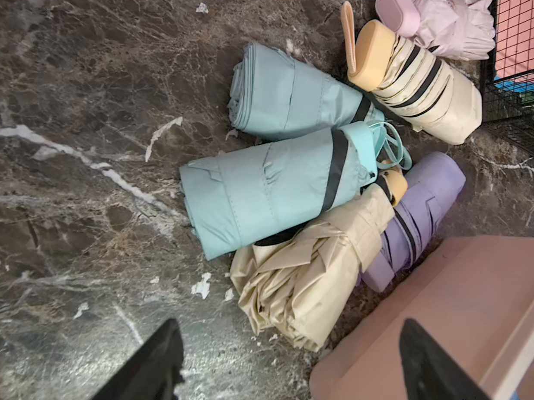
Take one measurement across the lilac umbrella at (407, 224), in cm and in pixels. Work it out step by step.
True size: about 16.2 cm
Edge pixels: (369, 287), (449, 156)
Size in the image = sqrt((449 - 369)^2 + (287 - 156)^2) = 153 px
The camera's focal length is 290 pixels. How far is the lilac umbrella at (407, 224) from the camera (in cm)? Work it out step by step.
Distance from the camera = focal length * true size / size in the image = 290 * 16.2 / 153 = 30.7 cm
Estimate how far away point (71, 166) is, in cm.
20.0
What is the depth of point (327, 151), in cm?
22.8
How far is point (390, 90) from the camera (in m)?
0.26
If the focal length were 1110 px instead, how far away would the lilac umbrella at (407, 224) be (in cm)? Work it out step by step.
Distance from the camera = focal length * true size / size in the image = 1110 * 16.2 / 153 = 117.5 cm
